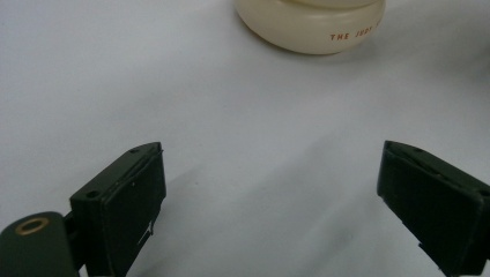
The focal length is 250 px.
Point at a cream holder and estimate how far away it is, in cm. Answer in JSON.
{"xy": [319, 27], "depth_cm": 14.1}
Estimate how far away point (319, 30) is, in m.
0.143
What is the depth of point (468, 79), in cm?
17.3
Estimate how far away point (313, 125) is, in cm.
14.0
